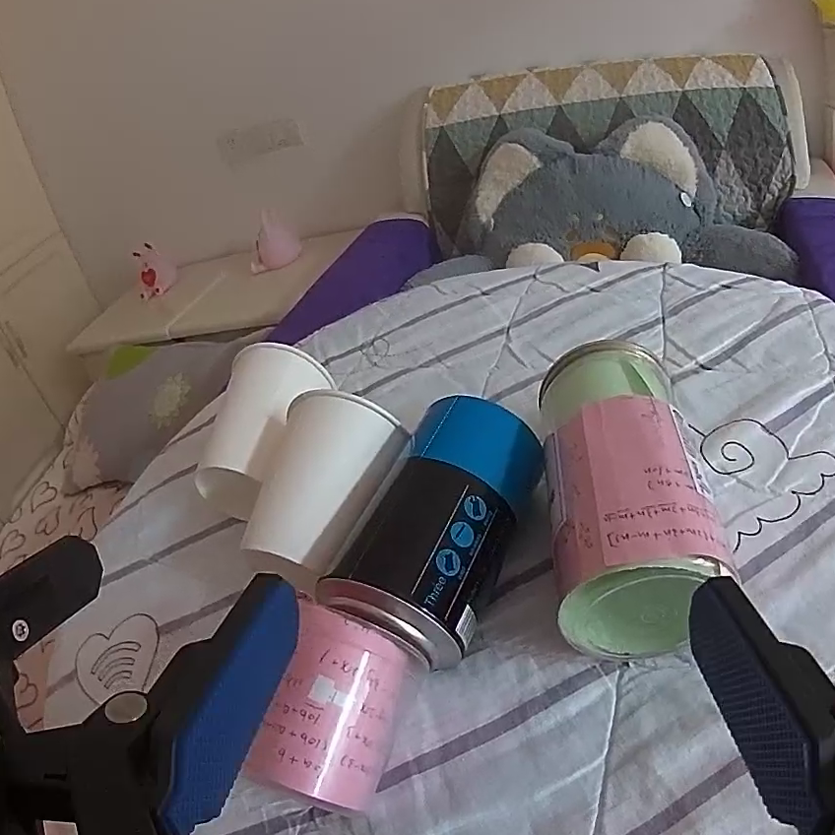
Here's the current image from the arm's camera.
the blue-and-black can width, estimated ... 0.06 meters
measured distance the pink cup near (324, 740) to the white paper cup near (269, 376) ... 0.22 meters
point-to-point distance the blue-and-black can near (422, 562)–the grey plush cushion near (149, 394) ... 1.11 meters
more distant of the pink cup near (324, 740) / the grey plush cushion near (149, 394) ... the grey plush cushion
